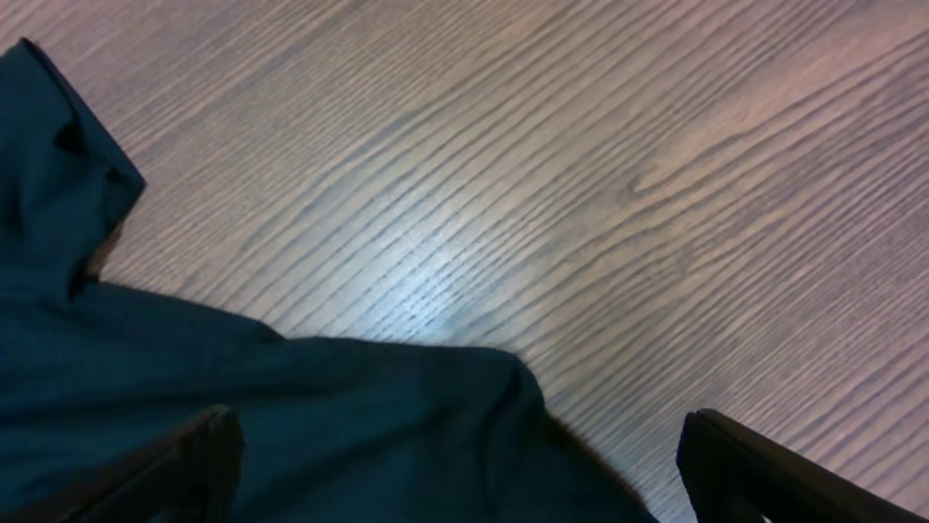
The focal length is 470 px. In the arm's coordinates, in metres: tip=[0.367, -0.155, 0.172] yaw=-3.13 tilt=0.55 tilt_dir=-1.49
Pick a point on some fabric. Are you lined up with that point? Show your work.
Fabric: at (401, 433)
Going straight down, the gripper lands at: (473, 356)
Error right in the image ~ -0.040 m
Error up in the image ~ -0.043 m
Image right, in the arm's axes = (cos(yaw), sin(yaw)) = (cos(-3.13), sin(-3.13)) = (-1.000, -0.012)
Image up, in the arm's axes = (-sin(yaw), cos(yaw)) = (0.012, -1.000)
Move = error right * image right + error up * image up = -0.040 * (-1.000, -0.012) + (-0.043) * (0.012, -1.000) = (0.039, 0.043) m
Goal = tip + move = (0.367, -0.155) + (0.039, 0.043) = (0.406, -0.112) m
Distance to move = sqrt(0.039**2 + 0.043**2) = 0.058 m
Lined up (within 0.02 m)? 0.058 >= 0.02, so no
